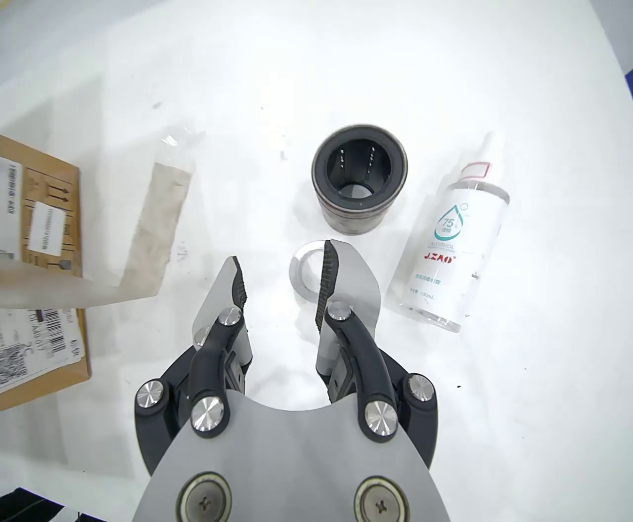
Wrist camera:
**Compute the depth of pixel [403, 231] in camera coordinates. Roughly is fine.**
187 mm.

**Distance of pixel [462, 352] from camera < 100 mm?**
No.

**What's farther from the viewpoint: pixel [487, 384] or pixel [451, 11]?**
Pixel [451, 11].

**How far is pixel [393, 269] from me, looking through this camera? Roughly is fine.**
187 mm.

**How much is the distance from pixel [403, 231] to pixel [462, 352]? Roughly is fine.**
101 mm.

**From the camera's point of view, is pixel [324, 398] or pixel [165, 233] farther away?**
Pixel [165, 233].

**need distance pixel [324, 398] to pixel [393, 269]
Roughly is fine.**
117 mm.

